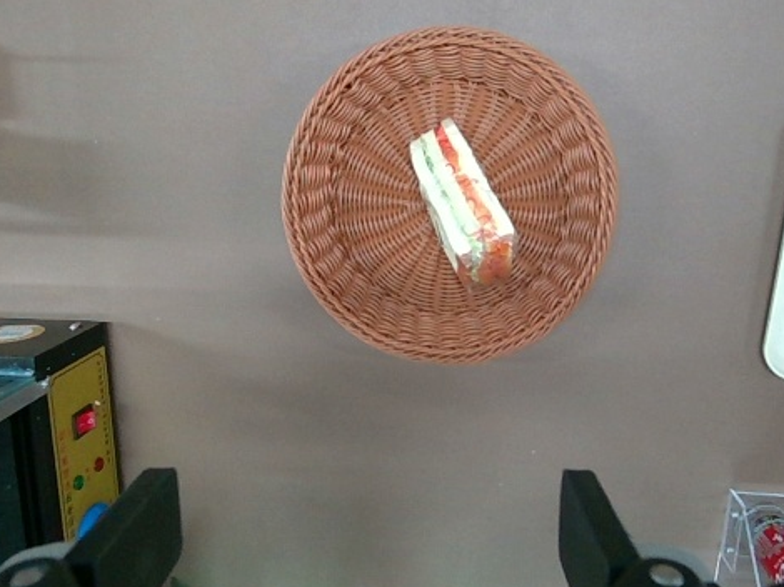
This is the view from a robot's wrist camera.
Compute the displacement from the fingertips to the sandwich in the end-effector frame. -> 0.047 metres to the right, then 0.047 metres up, then 0.358 metres forward
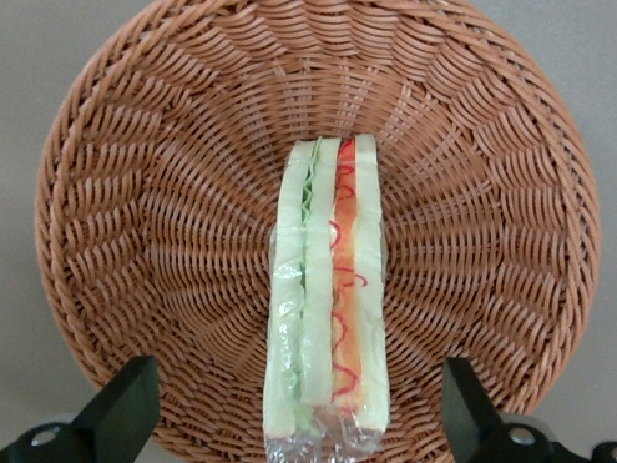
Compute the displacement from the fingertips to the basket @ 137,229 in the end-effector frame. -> 0.113 metres to the left, then 0.018 metres up, then 0.141 metres forward
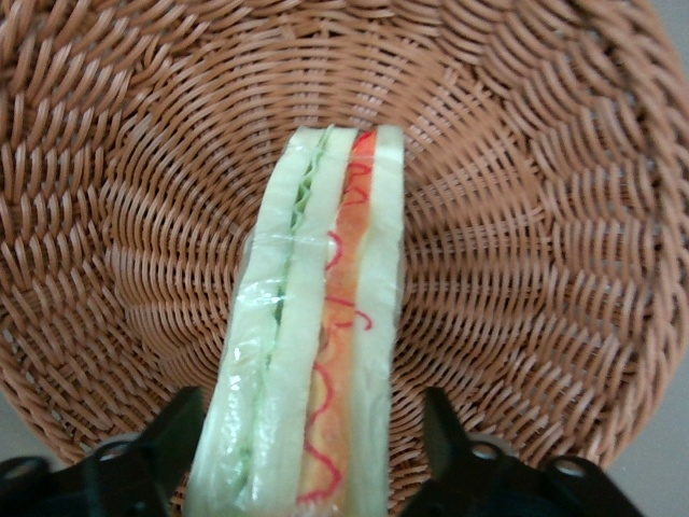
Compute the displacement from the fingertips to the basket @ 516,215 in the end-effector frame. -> 0.087 metres to the right, then 0.069 metres up, then 0.031 metres forward
